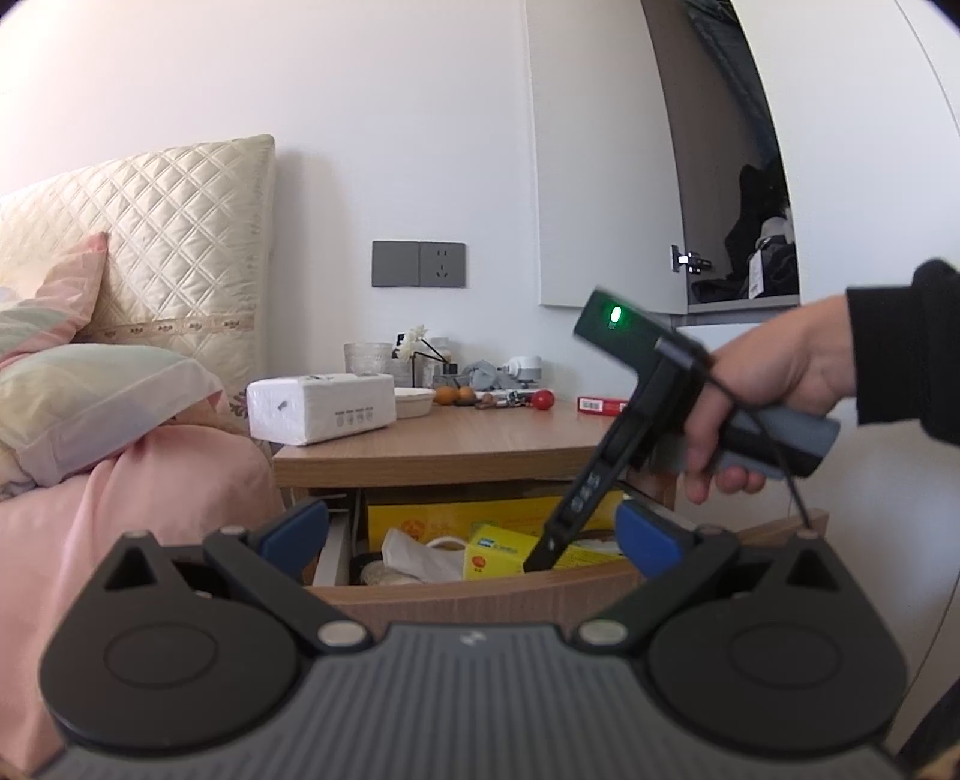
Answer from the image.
- Which statement about distance from the camera is false: the white tissue pack is nearer or the red ball is nearer?
= the red ball is nearer
- If a tool sweeps the red ball leftward in the camera image, does the red ball get closer to the white tissue pack?
= yes
- Is the right half of the image free of the white tissue pack?
= yes
